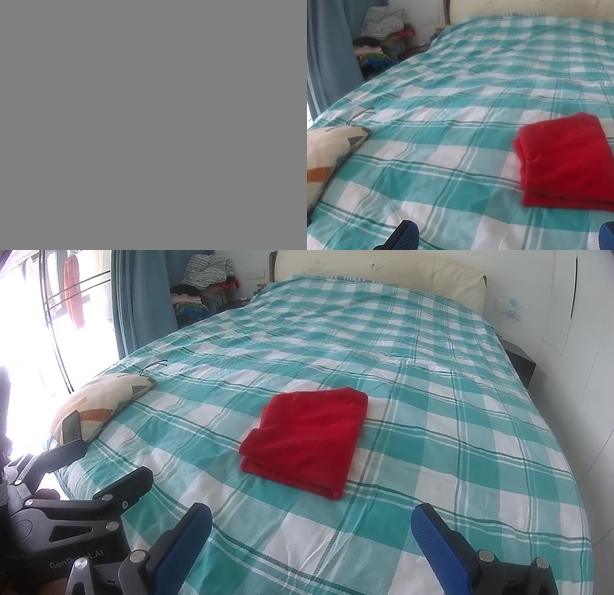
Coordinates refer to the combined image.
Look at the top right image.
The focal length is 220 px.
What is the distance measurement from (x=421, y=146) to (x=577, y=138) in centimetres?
37.5

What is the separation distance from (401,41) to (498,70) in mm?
1626

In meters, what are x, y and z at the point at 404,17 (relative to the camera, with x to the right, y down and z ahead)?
(-0.653, -1.167, 2.112)

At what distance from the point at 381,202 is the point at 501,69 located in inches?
29.68

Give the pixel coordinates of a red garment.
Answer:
(570, 163)

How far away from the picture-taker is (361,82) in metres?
1.877

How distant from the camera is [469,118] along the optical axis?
597mm

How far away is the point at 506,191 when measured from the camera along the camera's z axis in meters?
0.369

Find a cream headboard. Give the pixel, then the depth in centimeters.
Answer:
[545, 5], 141.2 centimeters

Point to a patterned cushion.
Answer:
[311, 159]

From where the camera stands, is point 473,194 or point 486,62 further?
point 486,62

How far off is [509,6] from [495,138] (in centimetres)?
146.7

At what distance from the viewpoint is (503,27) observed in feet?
4.839

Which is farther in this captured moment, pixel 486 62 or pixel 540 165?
pixel 486 62

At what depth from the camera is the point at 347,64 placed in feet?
5.597

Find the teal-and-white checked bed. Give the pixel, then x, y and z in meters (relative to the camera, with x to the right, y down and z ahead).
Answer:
(475, 96), at (0.049, -0.094, 0.716)

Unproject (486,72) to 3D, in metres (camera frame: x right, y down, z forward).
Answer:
(0.109, -0.231, 0.931)

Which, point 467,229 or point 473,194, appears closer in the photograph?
point 467,229

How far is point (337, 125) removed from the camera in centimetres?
78.7

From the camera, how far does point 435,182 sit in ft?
1.395

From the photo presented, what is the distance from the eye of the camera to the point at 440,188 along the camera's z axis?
0.407 m
